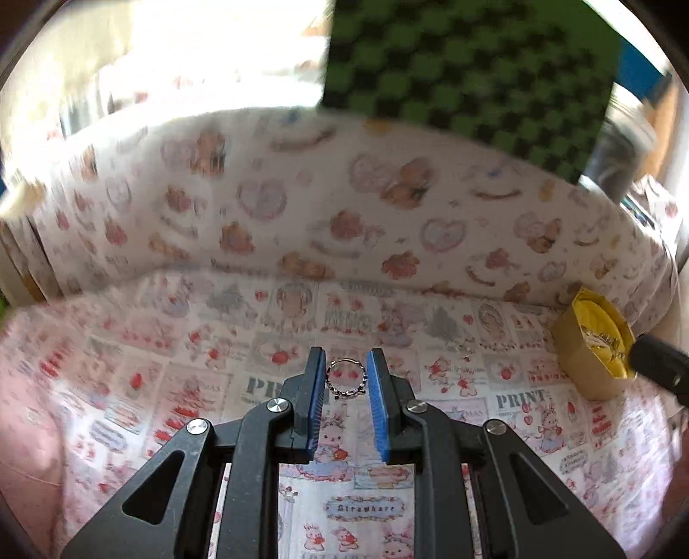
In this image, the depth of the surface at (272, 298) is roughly 8.0 in.
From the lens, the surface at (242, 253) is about 8.0 in away.
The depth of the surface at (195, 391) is 5.6 in.
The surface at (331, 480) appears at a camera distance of 4.6 in.
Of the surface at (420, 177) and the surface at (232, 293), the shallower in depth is the surface at (420, 177).
